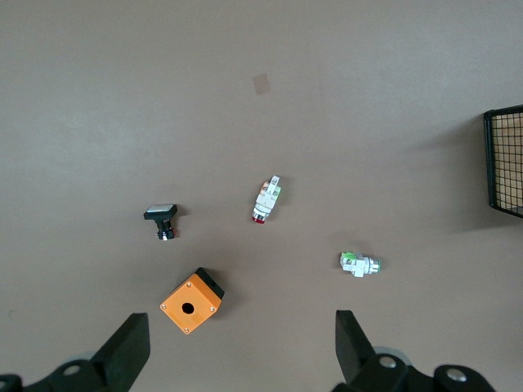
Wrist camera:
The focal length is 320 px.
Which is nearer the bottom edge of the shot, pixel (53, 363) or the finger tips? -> Pixel (53, 363)
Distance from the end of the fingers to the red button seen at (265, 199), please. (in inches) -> 14.3 inches
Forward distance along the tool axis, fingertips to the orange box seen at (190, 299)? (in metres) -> 0.367 metres
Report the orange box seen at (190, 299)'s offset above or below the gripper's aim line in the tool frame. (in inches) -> Down: 5.6 inches
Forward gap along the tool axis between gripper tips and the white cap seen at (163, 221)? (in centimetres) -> 39.8 centimetres
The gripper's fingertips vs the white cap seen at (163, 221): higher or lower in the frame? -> Lower
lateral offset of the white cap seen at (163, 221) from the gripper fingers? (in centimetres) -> Left: 17.0 centimetres
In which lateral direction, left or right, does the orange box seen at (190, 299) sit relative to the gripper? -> Left
